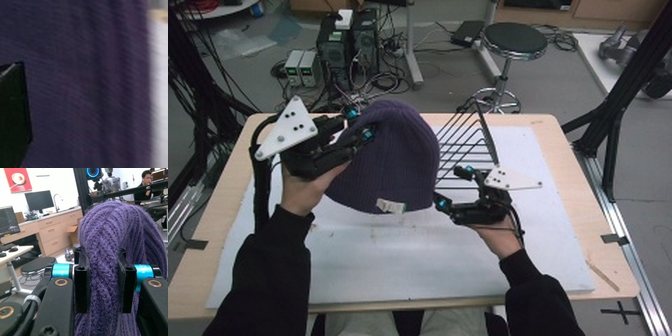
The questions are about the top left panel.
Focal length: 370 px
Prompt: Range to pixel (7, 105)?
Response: 3.6 inches

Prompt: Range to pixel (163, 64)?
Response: 19.1 inches

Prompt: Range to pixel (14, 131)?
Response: 3.8 inches

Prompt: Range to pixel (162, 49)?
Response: 20.9 inches

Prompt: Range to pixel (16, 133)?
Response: 3.8 inches

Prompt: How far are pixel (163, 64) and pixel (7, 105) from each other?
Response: 16.3 inches

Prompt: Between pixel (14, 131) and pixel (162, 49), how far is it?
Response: 18.1 inches

